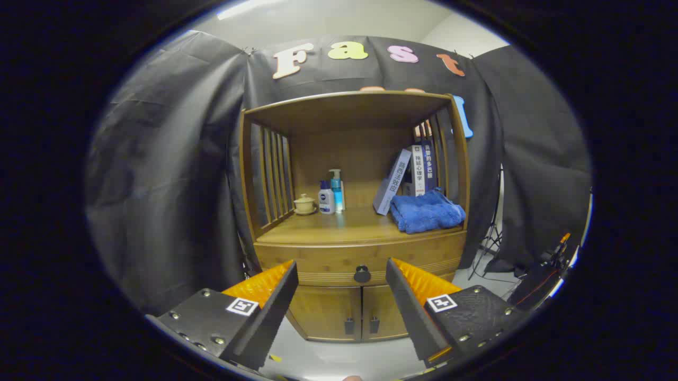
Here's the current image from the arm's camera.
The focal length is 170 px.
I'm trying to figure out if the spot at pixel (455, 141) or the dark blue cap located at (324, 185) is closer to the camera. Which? Pretty sure it's the spot at pixel (455, 141).
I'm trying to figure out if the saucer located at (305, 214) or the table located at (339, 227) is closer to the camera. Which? Pretty sure it's the table.
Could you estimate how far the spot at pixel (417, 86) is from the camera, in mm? It's about 690 millimeters away.
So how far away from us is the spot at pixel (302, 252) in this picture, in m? Maybe 0.369 meters.
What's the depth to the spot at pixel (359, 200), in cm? 70.9 centimeters.
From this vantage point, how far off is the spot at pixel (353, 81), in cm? The camera is 69.0 centimeters from the spot at pixel (353, 81).
